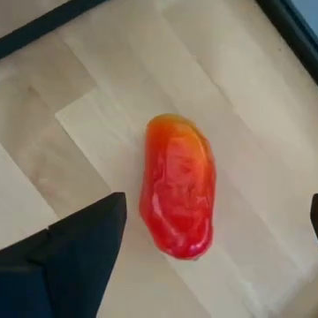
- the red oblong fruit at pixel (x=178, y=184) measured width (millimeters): 58
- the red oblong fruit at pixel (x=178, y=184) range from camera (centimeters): 21.5
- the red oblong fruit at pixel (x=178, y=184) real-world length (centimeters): 11.0
